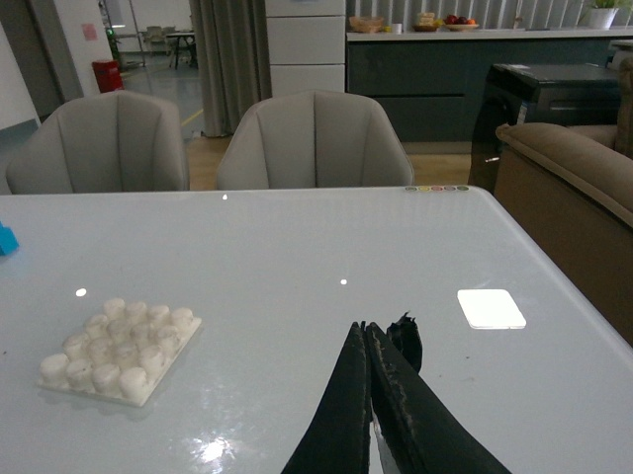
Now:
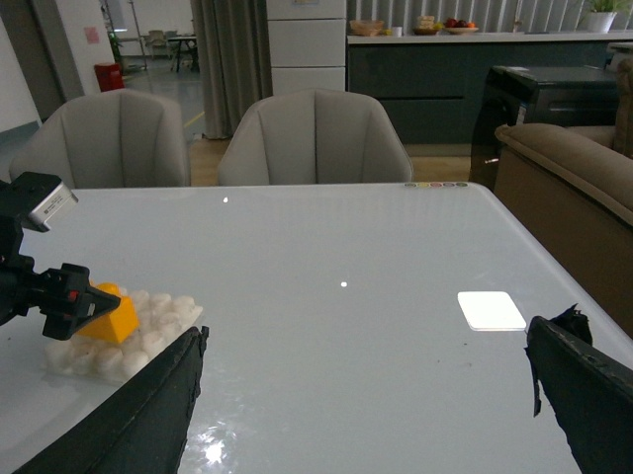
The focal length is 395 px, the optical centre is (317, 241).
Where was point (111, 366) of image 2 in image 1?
[108, 383]
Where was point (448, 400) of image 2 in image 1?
hidden
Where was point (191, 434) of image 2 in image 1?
[190, 454]
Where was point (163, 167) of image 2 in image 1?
[161, 171]
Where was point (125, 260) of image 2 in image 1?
[122, 268]
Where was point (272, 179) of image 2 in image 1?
[271, 180]
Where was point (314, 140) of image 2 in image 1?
[313, 142]
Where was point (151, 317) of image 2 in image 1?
[149, 330]
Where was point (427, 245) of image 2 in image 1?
[428, 252]
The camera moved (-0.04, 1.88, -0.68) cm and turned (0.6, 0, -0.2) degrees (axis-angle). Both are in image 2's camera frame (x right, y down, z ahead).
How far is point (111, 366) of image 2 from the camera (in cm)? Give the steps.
Match in image 1: (108, 383)
Lens distortion: small
Without the rotation = (108, 383) rotated by (-0.6, 0, 0.2) degrees = (107, 387)
Disparity in y = 387 - 366 = 21 px
Pixels from centre = 387 - 241 = 146 px
Depth = (focal length * move down - pixels from centre * move ahead) / disparity = (395 * 1.88 - 146 * (-0.68)) / 21 = (742.6 - (-99.28)) / 21 = 841.88 / 21 = 40.1 cm
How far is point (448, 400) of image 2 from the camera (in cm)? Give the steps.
Match in image 1: hidden, so can't triangulate
Depth ≈ 38.9 cm
